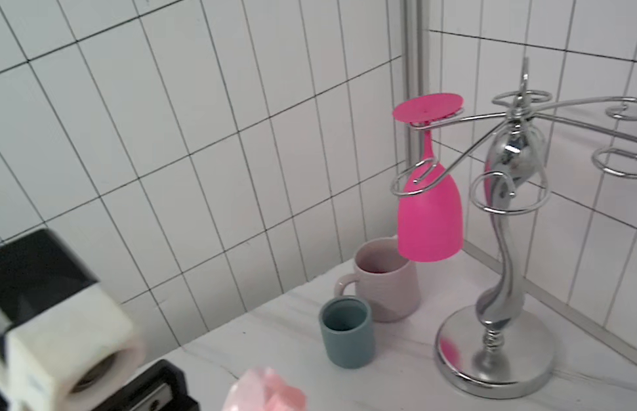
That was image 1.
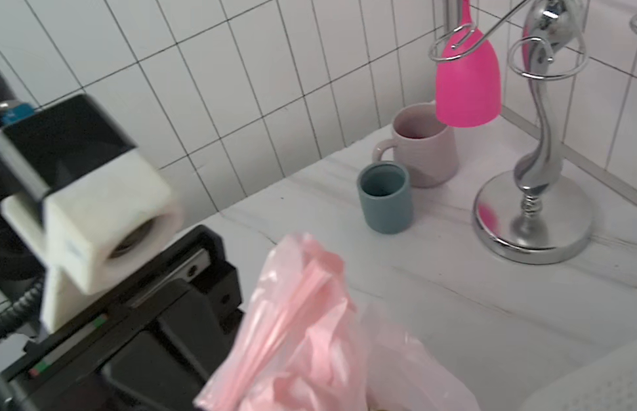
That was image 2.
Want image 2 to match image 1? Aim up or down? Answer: up
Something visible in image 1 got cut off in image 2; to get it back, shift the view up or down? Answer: up
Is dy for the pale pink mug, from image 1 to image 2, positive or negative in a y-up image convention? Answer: positive
